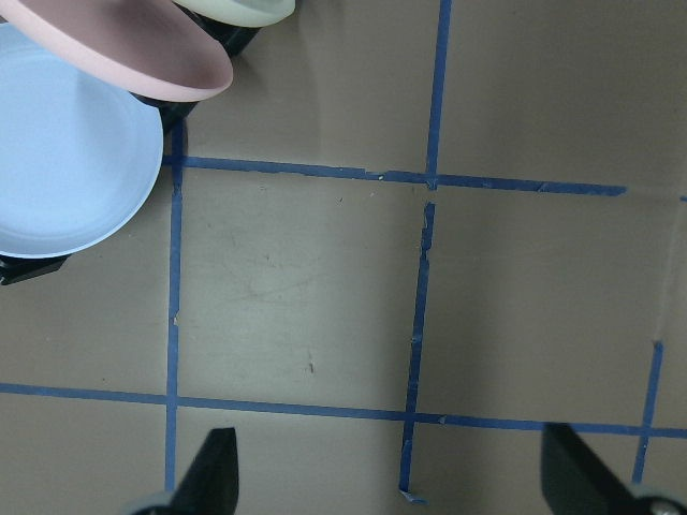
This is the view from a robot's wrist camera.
* **lens-to-spot at x=360, y=494 distance:** 52.0 centimetres
* **estimated depth of the spot at x=567, y=499:** 12.8 centimetres
* **deeper of the spot at x=225, y=43 and the spot at x=46, y=417:** the spot at x=46, y=417
* **the spot at x=500, y=89 observed depth:** 45.9 centimetres
